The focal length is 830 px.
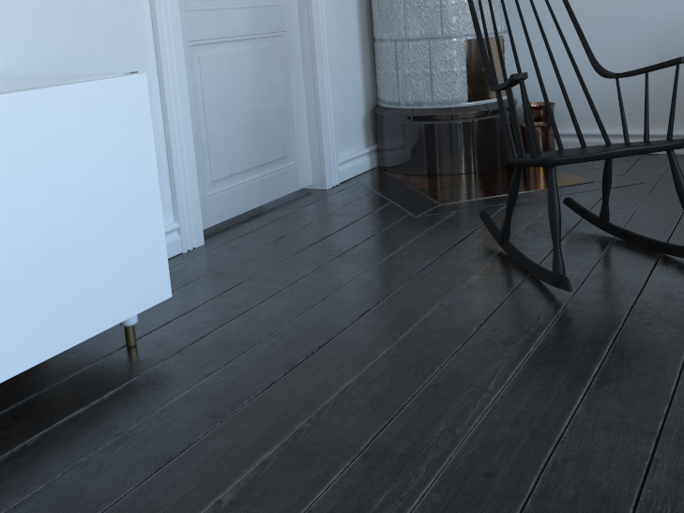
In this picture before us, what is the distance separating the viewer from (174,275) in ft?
9.46

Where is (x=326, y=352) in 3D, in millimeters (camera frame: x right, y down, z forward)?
(-40, 241, 2166)

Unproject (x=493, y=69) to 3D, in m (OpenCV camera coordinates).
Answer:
(0.52, -0.64, 2.77)

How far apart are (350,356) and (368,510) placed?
65 centimetres

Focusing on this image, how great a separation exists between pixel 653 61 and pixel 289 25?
1.86m

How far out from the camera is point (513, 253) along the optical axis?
2.72m

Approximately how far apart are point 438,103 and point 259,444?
2.60 meters

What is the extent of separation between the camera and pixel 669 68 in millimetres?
4034

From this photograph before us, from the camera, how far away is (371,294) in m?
2.55

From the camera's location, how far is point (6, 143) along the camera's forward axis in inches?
70.4

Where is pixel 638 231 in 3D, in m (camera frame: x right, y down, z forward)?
(1.06, -0.09, 2.93)

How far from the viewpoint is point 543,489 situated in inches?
59.7

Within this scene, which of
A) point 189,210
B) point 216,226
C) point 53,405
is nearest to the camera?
point 53,405

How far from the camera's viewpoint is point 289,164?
3836 millimetres

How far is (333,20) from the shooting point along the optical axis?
13.0 ft

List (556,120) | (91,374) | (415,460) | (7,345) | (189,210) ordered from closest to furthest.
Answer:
1. (415,460)
2. (7,345)
3. (91,374)
4. (189,210)
5. (556,120)

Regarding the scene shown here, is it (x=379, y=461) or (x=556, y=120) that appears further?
(x=556, y=120)

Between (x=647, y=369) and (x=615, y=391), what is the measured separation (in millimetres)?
142

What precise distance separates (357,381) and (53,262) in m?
0.75

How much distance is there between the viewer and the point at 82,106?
195 centimetres

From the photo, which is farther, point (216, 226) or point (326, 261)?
point (216, 226)

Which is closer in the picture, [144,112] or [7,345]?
[7,345]

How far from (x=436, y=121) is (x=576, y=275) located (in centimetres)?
165
